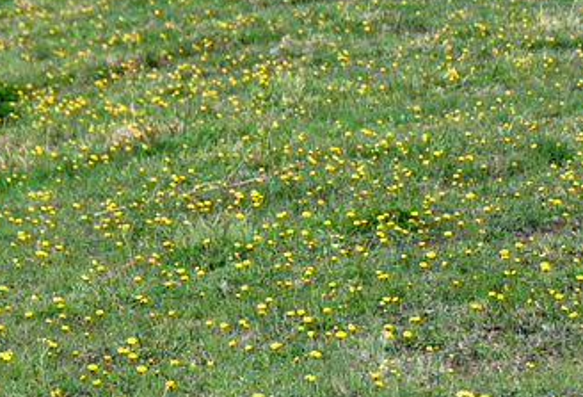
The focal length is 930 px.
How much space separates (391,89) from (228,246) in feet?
16.8

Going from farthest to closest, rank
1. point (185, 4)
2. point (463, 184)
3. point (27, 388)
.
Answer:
1. point (185, 4)
2. point (463, 184)
3. point (27, 388)

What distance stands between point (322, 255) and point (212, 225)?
1.34 meters

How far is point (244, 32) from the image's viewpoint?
52.9 ft

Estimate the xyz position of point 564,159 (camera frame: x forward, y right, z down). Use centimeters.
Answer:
(1053, 308, -43)

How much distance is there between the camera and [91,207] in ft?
34.6

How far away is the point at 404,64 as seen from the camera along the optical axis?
1422 centimetres

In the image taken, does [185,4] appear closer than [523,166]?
No

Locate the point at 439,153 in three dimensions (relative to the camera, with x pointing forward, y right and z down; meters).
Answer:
(10.96, 1.74, -0.50)

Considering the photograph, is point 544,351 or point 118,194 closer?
point 544,351

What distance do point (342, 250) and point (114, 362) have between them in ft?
8.97

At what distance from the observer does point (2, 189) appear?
11.3 m

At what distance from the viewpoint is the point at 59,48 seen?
16.3 meters

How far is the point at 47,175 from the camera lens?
11.6 metres

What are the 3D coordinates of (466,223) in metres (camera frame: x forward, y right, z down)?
(9.13, 1.72, 0.25)

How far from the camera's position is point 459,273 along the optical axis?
26.6ft

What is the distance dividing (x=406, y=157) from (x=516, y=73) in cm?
348

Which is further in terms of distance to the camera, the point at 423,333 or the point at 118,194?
the point at 118,194

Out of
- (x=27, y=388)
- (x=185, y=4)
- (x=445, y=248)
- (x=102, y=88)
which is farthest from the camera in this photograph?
(x=185, y=4)

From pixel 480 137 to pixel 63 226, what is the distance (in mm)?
5020

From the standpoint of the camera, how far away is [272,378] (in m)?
6.44

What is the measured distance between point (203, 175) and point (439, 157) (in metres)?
2.78

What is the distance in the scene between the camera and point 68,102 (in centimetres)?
1397
